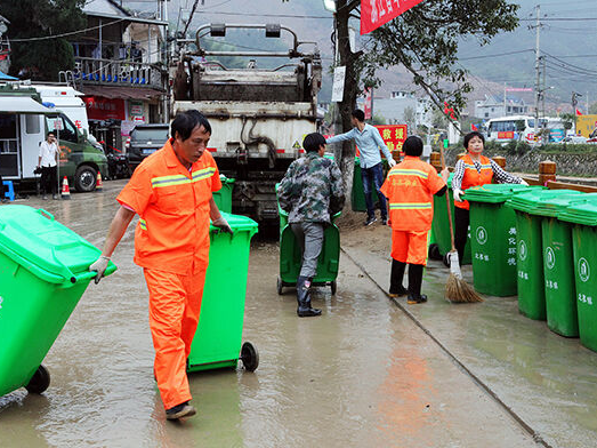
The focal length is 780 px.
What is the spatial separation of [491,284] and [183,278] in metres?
4.41

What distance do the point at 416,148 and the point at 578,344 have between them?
2407 millimetres

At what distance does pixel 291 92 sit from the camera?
43.3 ft

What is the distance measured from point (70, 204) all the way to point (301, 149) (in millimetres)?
9130

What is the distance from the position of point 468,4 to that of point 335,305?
8730 mm

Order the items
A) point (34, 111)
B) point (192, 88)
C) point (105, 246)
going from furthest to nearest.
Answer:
1. point (34, 111)
2. point (192, 88)
3. point (105, 246)

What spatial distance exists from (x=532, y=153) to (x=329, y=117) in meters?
34.1

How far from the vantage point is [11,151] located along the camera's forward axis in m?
21.1

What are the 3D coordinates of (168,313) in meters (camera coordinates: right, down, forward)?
(-0.73, 0.50, 4.35)

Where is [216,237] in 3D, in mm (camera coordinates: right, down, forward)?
(-542, 87, 5131)

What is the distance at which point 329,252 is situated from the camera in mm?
7930

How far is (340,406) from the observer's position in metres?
4.77

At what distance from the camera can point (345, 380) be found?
530 centimetres

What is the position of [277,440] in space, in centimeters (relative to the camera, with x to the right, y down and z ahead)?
(-11, 117, 423)

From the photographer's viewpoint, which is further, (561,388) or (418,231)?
(418,231)

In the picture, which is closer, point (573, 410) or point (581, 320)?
point (573, 410)

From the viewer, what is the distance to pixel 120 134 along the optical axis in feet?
134

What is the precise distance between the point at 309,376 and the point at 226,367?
23.7 inches

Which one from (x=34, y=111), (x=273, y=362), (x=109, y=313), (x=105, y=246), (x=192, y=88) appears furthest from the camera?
(x=34, y=111)

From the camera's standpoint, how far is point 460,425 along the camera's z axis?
4428 millimetres

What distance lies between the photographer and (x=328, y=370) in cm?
553

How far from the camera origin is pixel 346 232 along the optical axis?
520 inches

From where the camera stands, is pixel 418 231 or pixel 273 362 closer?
pixel 273 362
